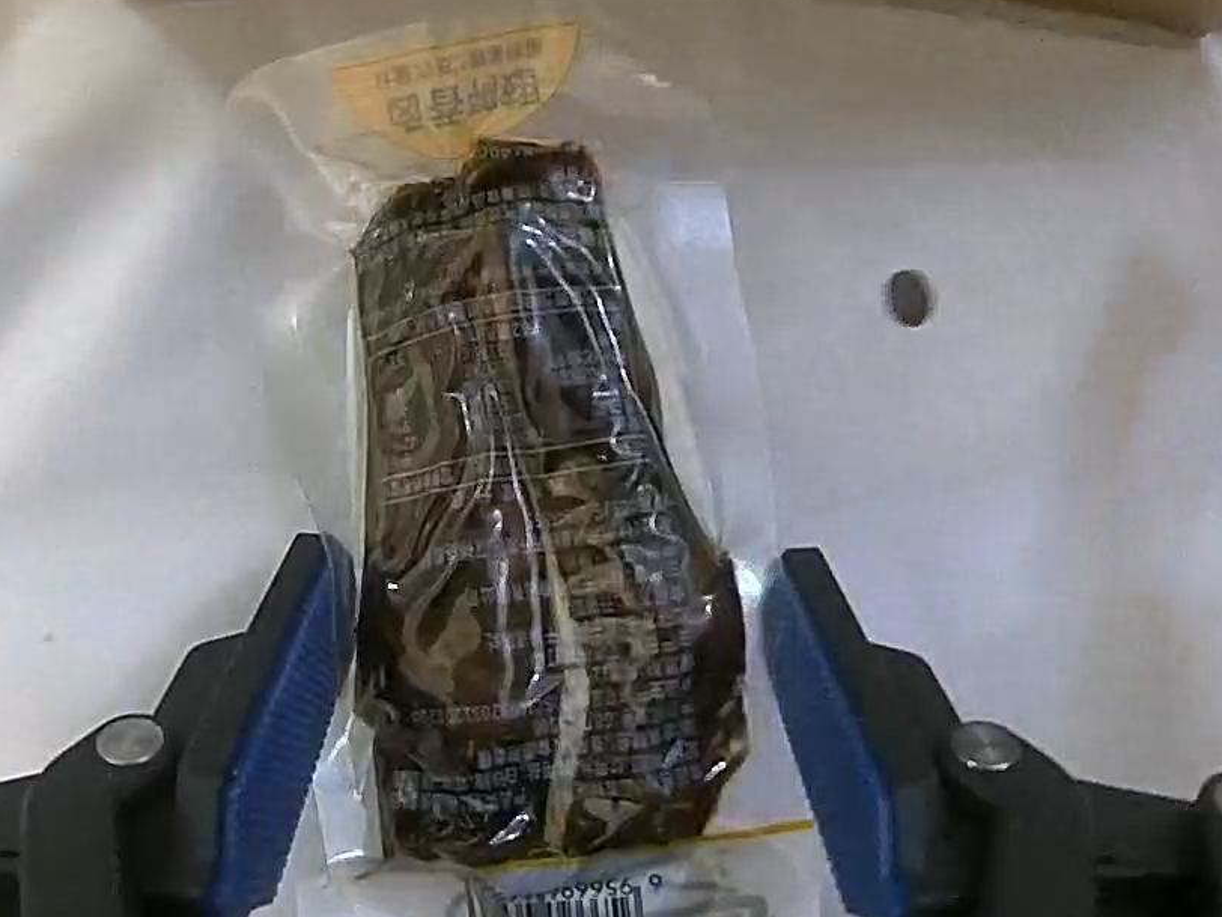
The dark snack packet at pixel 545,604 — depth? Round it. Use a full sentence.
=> The camera is separated from the dark snack packet at pixel 545,604 by 0.11 metres.
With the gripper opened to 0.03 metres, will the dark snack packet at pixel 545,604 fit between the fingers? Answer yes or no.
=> No
